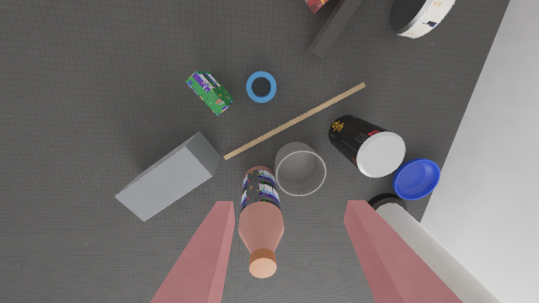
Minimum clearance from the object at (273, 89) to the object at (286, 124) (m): 0.052
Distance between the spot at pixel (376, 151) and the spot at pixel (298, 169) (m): 0.158
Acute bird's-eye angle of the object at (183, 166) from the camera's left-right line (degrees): 34
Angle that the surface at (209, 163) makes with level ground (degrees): 90
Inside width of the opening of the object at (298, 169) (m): 0.081
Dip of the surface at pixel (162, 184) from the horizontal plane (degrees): 0
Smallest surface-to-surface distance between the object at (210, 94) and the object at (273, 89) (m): 0.026
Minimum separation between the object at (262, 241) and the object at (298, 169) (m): 0.006
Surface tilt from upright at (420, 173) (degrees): 89
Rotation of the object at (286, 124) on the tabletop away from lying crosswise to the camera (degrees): 28
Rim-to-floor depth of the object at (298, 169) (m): 0.049
